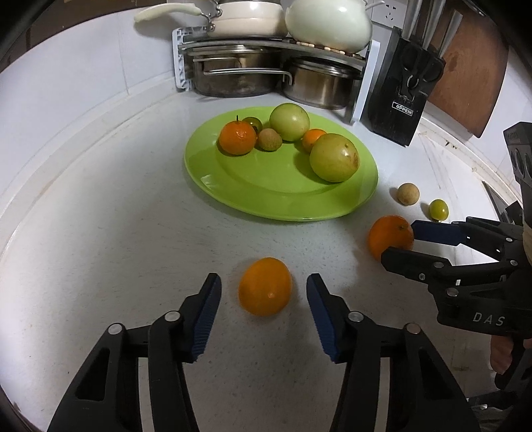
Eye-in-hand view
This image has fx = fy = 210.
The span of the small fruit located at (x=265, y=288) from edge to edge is 3.2 centimeters.
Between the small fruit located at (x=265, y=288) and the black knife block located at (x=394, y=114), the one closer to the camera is the small fruit.
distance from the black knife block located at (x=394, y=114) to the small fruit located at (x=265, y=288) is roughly 36.1 centimeters
